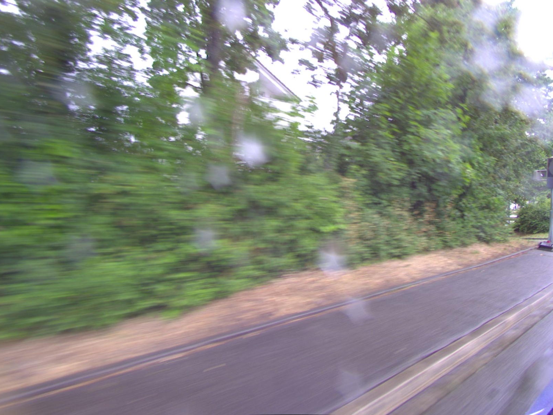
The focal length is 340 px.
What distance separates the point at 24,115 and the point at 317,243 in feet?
13.3

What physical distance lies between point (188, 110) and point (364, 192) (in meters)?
3.95

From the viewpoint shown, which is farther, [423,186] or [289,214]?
[423,186]

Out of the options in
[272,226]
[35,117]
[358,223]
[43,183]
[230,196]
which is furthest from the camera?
[358,223]

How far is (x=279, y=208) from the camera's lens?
194 inches

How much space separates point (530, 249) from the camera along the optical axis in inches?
392

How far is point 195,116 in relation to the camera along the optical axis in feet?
14.3

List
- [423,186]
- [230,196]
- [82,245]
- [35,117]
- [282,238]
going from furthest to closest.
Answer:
[423,186] > [230,196] > [282,238] > [82,245] > [35,117]

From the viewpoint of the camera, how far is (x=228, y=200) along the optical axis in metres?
5.02

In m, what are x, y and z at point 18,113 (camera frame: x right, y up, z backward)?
(-2.46, 0.86, -3.40)

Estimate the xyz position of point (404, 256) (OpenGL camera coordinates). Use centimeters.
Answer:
(261, -96, -685)

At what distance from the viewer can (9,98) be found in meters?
3.40

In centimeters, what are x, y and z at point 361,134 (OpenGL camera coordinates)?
(198, 161, -780)

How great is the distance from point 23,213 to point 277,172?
12.3ft

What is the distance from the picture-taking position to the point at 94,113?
387 cm

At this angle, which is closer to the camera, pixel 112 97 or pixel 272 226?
pixel 112 97

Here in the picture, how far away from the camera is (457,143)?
8.15 metres

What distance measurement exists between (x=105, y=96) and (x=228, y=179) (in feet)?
6.43

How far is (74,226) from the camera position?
3585mm

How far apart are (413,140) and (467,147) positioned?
165 cm

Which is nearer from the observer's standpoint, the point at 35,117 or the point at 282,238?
the point at 35,117

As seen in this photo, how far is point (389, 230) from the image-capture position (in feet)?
21.6

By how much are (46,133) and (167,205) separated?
2768mm
